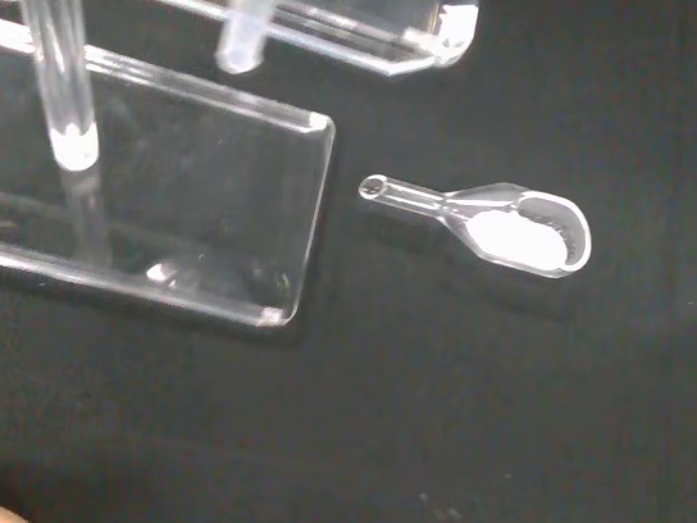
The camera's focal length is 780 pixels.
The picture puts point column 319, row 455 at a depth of 30.6 cm.
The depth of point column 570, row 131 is 38.3 cm.
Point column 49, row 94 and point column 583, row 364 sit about 24.3 cm from each other.
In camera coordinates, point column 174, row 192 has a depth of 32.1 cm.
